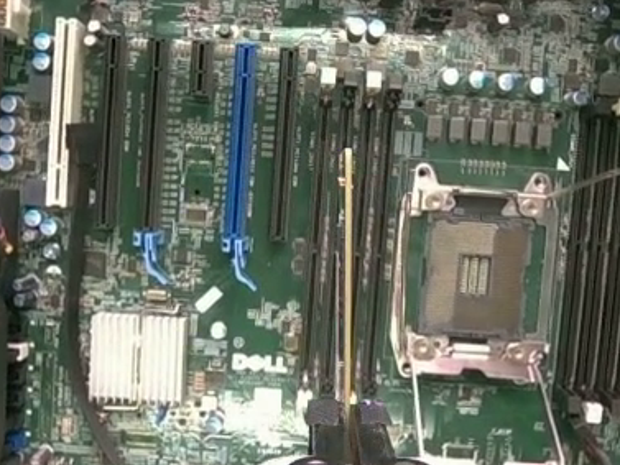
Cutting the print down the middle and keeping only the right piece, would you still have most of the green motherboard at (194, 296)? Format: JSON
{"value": "no"}
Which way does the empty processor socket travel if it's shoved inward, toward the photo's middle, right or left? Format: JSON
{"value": "left"}
